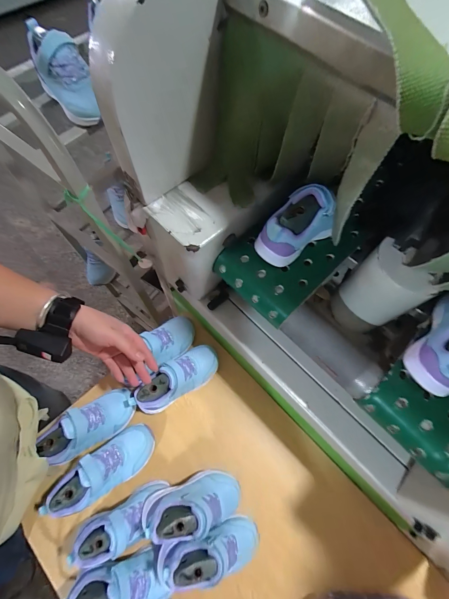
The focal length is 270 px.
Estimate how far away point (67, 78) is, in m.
0.35
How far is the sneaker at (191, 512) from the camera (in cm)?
44.8
